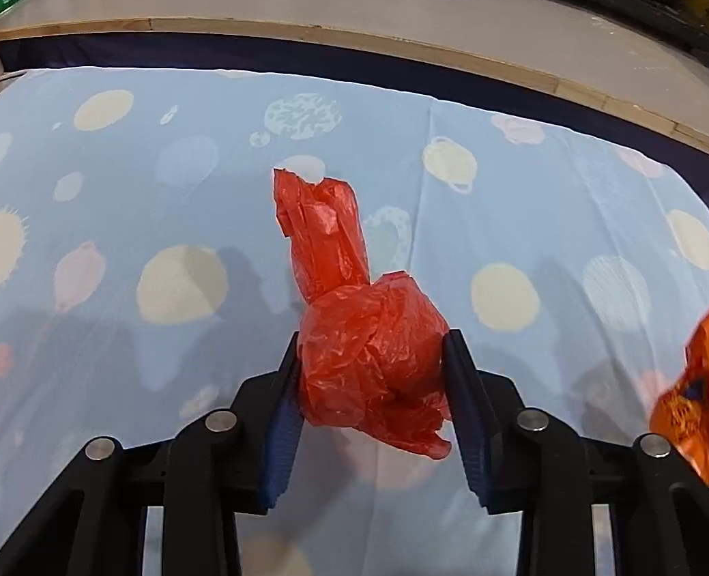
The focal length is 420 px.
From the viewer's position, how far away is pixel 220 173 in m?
0.228

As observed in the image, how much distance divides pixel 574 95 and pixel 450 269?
19.5cm

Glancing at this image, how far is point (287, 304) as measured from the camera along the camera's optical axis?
190mm

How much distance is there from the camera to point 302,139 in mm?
243

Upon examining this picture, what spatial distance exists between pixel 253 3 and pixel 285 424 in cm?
35.8

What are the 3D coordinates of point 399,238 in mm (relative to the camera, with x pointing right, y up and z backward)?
(23, 25, -208)

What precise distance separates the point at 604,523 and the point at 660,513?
12.3cm

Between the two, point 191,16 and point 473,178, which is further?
point 191,16

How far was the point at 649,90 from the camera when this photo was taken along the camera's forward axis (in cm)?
27.3

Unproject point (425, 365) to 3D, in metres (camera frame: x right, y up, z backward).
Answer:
(0.019, -0.021, -0.109)

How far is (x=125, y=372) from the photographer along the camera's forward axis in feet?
0.548

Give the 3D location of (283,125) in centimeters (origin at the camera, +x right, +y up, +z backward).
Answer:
(-4.6, 10.2, -25.0)

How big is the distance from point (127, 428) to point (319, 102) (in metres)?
0.227

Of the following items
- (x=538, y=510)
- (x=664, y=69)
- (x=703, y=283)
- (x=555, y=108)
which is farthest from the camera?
(x=664, y=69)

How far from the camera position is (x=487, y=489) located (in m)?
0.069

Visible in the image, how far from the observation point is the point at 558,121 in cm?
28.4

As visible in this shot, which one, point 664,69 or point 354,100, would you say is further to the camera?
point 664,69

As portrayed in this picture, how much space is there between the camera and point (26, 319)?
17.3 centimetres

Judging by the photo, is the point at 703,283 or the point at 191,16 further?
the point at 191,16

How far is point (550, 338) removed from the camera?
0.607ft

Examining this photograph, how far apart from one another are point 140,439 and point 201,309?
6.7 centimetres

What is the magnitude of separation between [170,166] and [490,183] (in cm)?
19.2

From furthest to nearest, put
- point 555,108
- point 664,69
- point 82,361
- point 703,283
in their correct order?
point 664,69
point 555,108
point 703,283
point 82,361
